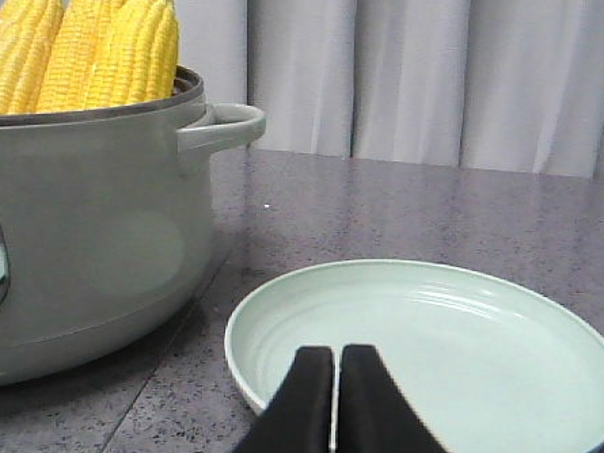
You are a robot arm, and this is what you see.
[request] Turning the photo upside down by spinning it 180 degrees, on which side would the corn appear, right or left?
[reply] Right
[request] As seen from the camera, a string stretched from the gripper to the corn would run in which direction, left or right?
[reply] Left
